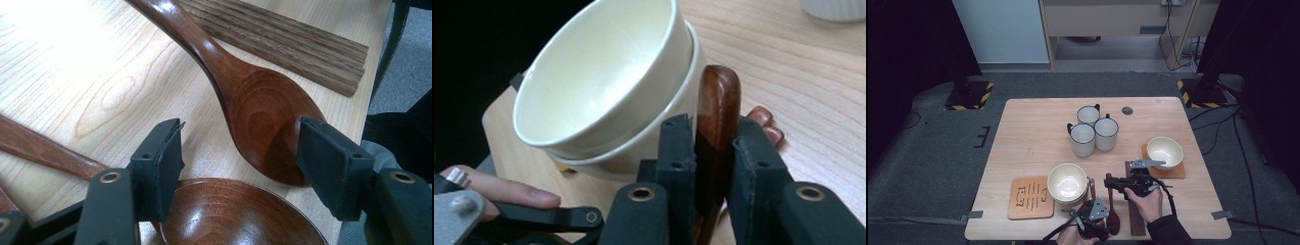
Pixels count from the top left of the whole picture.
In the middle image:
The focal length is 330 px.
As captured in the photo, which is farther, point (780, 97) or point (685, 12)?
point (685, 12)

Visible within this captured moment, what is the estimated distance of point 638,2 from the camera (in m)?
0.22

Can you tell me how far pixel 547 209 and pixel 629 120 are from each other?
0.06 meters

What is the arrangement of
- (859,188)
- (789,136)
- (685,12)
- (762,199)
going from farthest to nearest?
(685,12) > (789,136) > (859,188) > (762,199)

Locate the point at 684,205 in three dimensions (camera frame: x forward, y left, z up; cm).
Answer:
(7.7, -0.8, -1.9)

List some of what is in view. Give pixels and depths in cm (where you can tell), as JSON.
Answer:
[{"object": "stacked cream bowls", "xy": [601, 82], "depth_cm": 25.0}, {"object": "wooden spoon", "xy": [715, 111]}]

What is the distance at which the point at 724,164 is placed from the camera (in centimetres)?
8.8

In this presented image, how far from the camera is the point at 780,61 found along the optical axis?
228mm

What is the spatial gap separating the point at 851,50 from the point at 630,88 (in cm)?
15.0

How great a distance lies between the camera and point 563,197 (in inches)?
10.89

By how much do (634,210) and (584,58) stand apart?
0.20m

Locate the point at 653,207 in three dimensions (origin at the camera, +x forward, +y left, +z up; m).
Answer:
(0.066, -0.001, -0.017)

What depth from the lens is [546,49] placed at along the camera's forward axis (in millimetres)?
239

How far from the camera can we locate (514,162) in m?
0.35

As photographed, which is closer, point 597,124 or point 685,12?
point 597,124

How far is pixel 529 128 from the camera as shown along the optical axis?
198 mm

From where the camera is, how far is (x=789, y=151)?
0.18m

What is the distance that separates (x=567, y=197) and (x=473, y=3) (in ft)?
1.92
